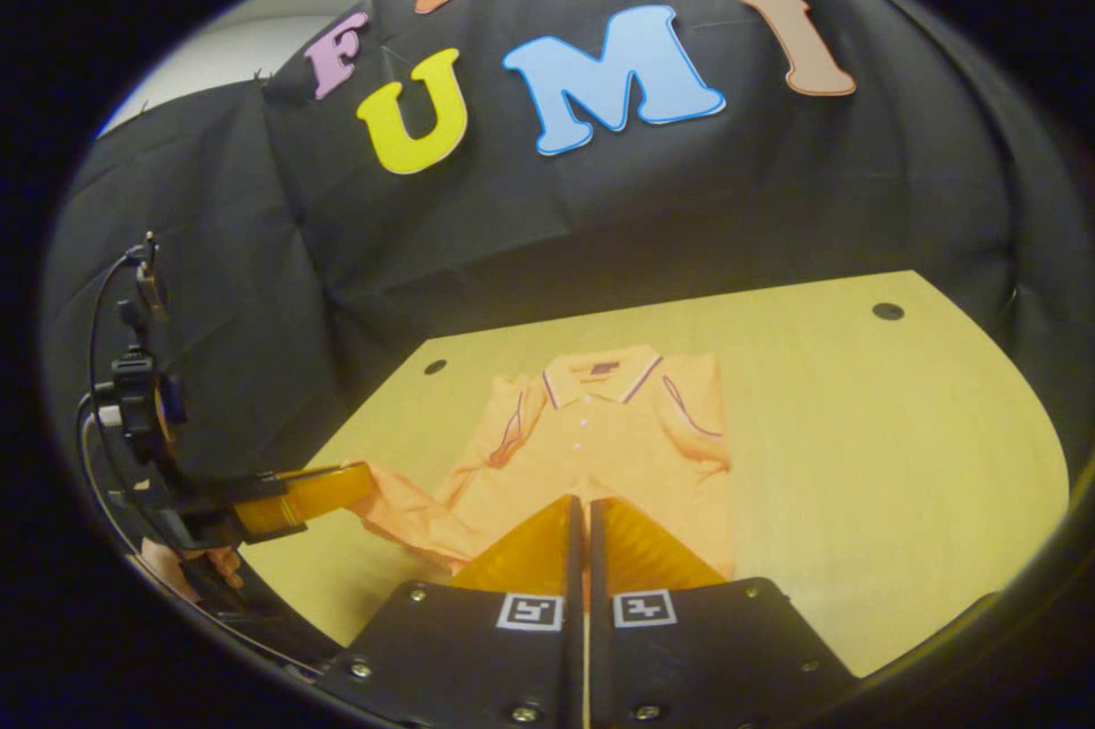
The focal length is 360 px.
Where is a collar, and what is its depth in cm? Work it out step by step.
Location: (628, 364)
Edge pixels: (546, 386), (652, 371)
Span in the image = sqrt((652 - 546)^2 + (386 - 371)^2) = 107 px
True span: about 14.9 cm
Depth = focal length * true span / span in the image = 360 * 14.9 / 107 = 50.1 cm
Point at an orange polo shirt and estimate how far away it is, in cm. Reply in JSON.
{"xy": [603, 430], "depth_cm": 40.1}
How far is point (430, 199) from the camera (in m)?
0.666
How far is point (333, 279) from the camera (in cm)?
84.6
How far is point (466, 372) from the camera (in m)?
0.625
